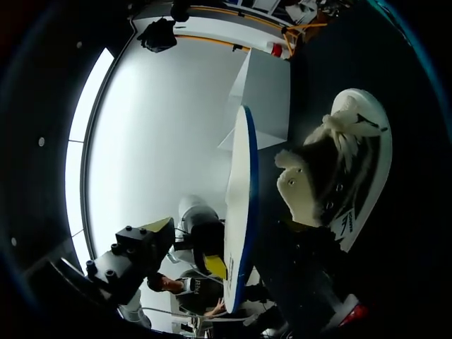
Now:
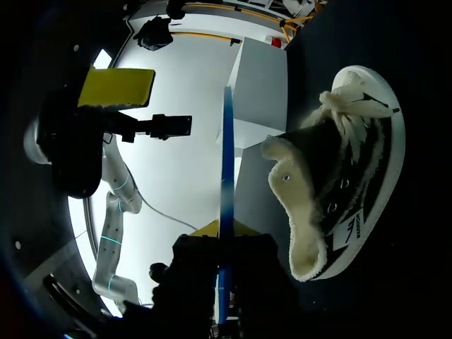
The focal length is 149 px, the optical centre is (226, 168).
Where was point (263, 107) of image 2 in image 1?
[269, 117]
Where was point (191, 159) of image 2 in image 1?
[191, 162]
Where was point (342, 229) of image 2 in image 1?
[337, 224]
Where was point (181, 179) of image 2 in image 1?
[182, 182]
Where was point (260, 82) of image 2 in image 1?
[266, 94]
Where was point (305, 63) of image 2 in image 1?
[308, 76]
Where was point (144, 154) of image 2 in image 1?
[145, 156]
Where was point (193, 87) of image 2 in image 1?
[195, 92]
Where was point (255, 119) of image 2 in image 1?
[261, 128]
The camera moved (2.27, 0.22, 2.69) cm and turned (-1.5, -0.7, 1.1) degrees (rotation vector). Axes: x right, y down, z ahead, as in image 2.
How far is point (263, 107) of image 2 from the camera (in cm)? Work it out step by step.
Same point in image 1: (269, 117)
Lens distortion: too large to triangulate
Depth by eye ≈ 32.2 cm
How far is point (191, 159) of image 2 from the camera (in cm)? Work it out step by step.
Same point in image 1: (191, 162)
Lens distortion: small
Without the rotation = (191, 162) rotated by (1.5, 0.7, -1.1) degrees = (193, 159)
Disparity in x = 193 − 191 = 2 px, too small to triangulate
Depth by eye ≈ 154.2 cm
